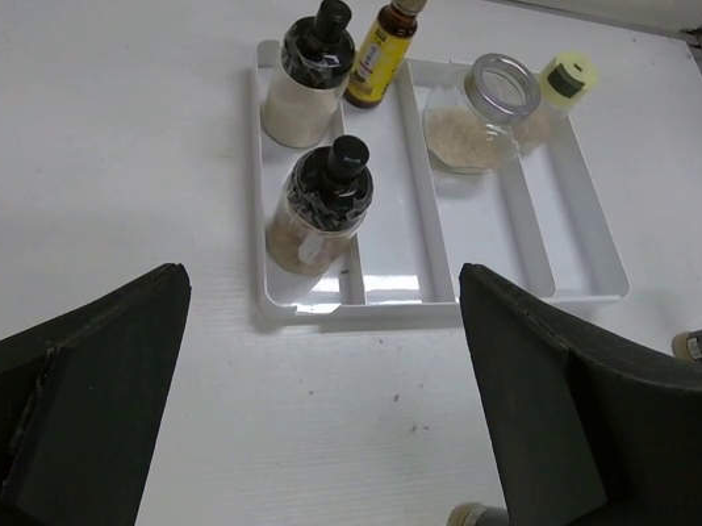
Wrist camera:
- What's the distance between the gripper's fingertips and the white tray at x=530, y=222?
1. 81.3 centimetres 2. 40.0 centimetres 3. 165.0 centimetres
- 2
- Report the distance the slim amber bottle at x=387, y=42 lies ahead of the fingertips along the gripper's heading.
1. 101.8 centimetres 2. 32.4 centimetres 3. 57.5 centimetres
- 2
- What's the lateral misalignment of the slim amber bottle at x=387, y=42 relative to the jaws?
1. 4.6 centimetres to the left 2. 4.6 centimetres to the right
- 2
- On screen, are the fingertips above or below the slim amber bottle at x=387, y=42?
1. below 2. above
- 1
